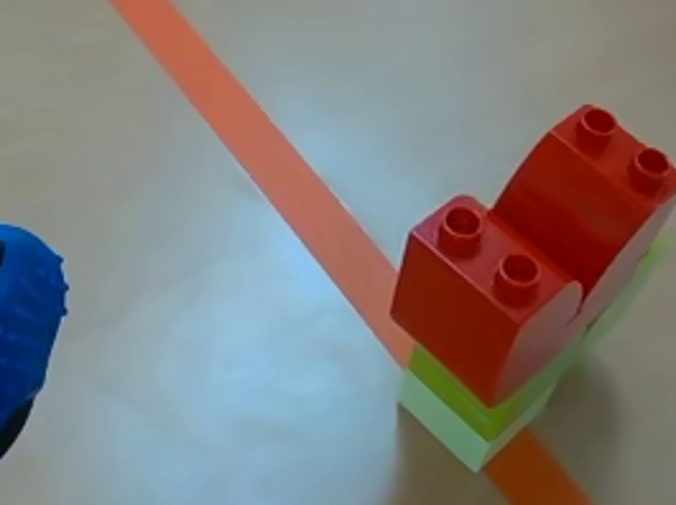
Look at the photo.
What's the additional depth of the surface at column 161, row 67 compared with the surface at column 253, row 297 in cm? Just the number.
4.5
Let me know the depth of the surface at column 521, row 399. Answer in cm. Just the number.
25.6
In this picture, how far from the camera is the surface at column 480, row 82 in cm? Just the number.
35.4
The surface at column 67, row 98 — depth in cm? Just the number.
33.6
Measure the straight-line distance from the surface at column 521, row 399 to the surface at column 480, row 82. Answer in cm. Just the number.
13.8
